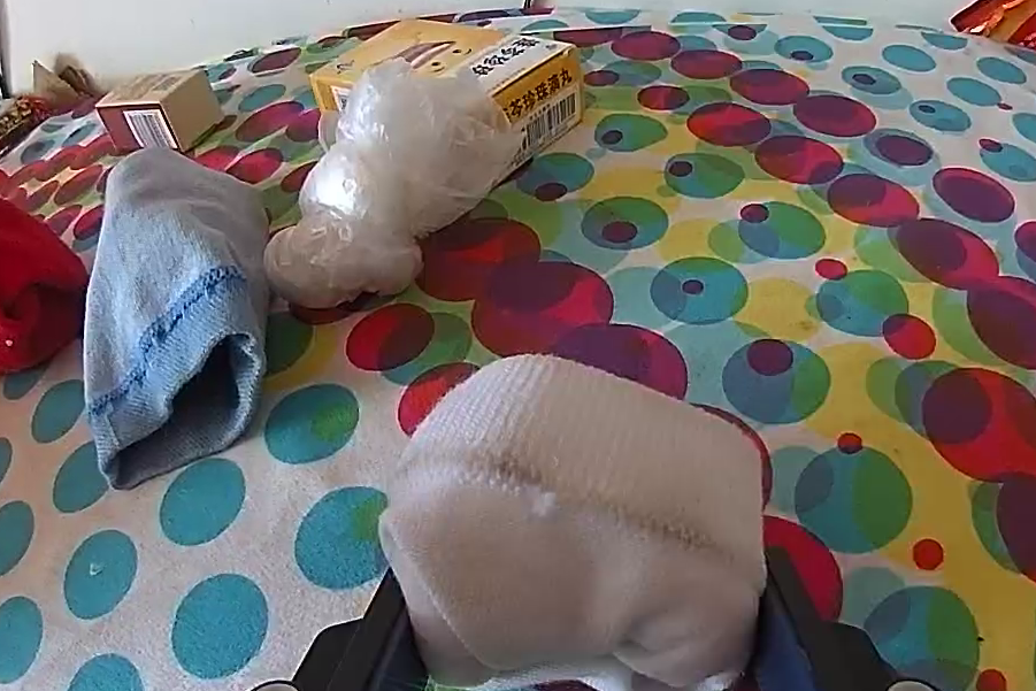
Q1. In an upside-down mirrored copy of this picture, flipped only top to bottom, which half holds the small brown box at (169, 109): right or left?
A1. left

Q2. Would the left arm have the shorter reach to the small brown box at (169, 109), if arms stood at the photo's left and right edges?
A2. yes

